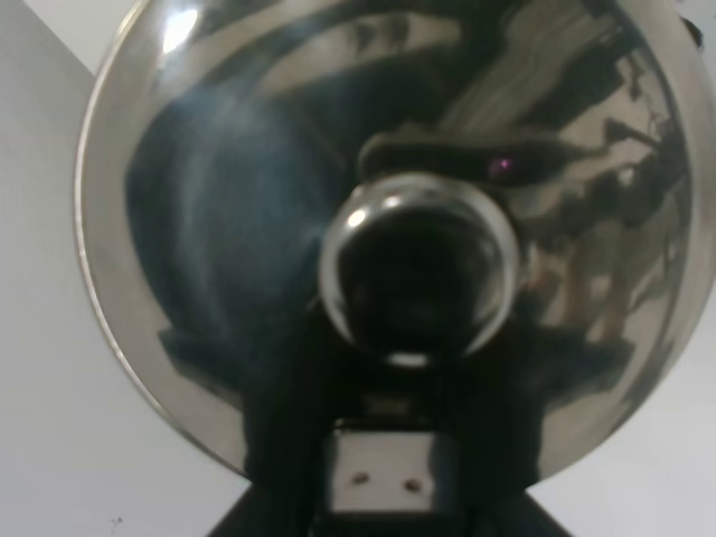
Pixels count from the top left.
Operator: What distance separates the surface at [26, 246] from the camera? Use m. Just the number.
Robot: 0.368
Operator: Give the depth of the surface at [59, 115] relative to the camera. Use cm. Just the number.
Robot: 35.8
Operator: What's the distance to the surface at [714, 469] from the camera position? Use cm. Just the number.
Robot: 26.7
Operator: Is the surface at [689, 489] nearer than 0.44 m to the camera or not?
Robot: Yes
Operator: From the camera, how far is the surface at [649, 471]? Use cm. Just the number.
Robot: 29.0
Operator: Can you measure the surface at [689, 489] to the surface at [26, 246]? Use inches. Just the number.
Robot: 13.4
